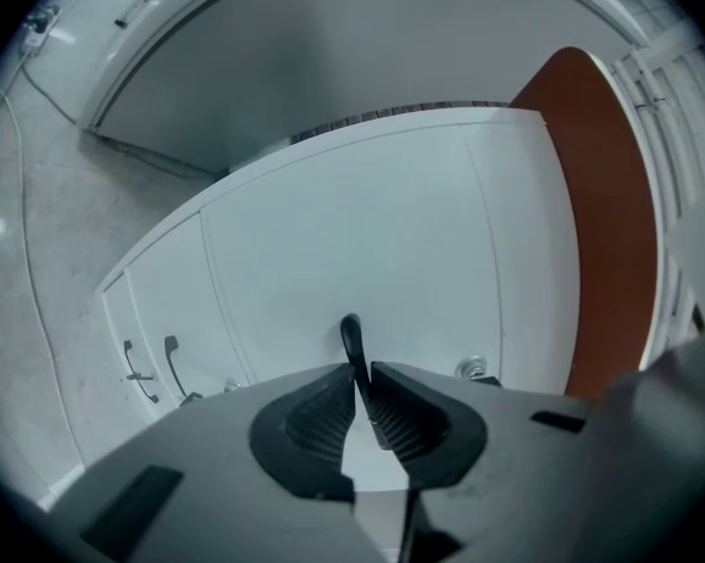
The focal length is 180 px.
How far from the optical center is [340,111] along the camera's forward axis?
1.491 feet

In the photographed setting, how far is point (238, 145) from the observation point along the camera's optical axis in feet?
1.611

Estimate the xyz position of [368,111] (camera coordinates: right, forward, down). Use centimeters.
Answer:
(5.0, 47.4, -56.8)

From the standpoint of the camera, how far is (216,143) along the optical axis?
0.432 meters

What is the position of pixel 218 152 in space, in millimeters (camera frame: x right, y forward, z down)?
(-479, 486, -447)

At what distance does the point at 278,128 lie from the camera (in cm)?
47.1

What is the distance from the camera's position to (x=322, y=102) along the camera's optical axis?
0.402 meters

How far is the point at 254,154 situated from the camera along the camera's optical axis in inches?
22.53

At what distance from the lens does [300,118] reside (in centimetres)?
45.2

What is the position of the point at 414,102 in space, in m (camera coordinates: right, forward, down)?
(0.201, 0.440, -0.596)

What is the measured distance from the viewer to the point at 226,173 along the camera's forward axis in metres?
0.599

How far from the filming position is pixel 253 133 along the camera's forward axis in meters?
0.456

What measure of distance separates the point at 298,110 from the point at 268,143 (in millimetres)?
190
